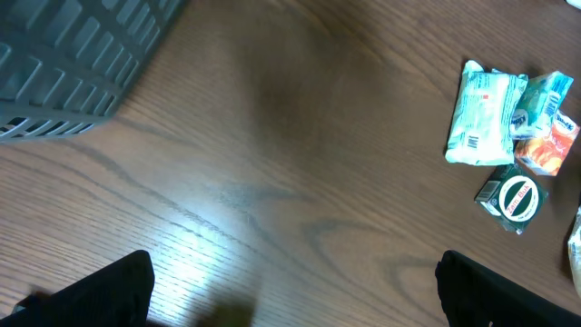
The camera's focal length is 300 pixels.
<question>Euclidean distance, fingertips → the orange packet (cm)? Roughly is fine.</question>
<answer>approx. 40 cm</answer>
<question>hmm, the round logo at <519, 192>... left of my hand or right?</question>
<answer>right</answer>
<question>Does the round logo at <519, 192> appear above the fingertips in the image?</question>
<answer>yes</answer>
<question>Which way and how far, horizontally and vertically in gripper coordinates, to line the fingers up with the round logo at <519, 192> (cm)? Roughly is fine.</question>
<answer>right: 28 cm; down: 12 cm</answer>
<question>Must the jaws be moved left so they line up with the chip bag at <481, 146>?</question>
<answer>no</answer>
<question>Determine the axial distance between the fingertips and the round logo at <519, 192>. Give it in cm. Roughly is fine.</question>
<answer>approx. 24 cm</answer>
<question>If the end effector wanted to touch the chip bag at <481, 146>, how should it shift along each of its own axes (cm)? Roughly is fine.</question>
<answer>right: 22 cm; down: 6 cm; forward: 25 cm</answer>
